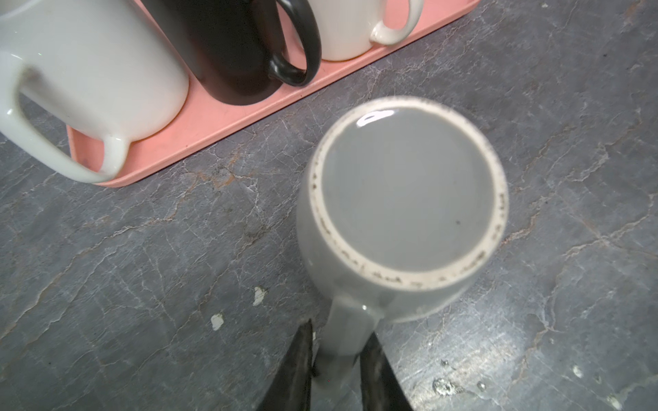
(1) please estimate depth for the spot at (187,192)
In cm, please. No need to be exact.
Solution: 18 cm.
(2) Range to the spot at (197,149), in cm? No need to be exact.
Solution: 18 cm.
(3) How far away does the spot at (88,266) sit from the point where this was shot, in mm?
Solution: 163 mm.
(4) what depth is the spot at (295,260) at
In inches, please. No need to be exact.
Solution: 6 in.
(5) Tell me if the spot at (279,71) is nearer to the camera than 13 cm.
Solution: No.
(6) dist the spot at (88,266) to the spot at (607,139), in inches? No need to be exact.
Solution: 15 in.
